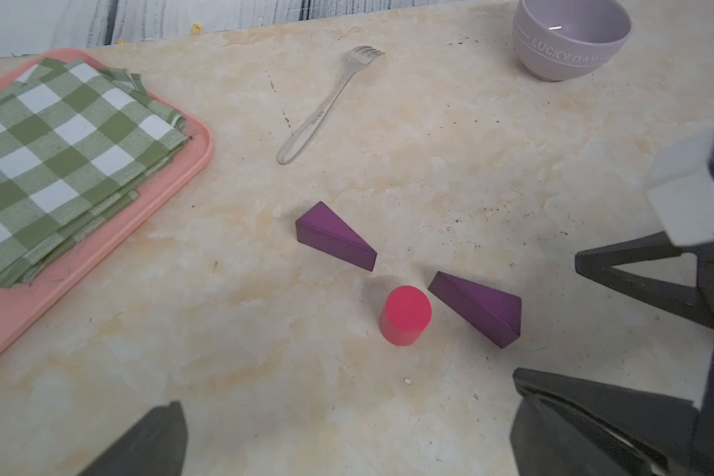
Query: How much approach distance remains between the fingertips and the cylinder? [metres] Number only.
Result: 0.117
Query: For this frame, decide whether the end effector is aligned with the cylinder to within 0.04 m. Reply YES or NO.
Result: NO
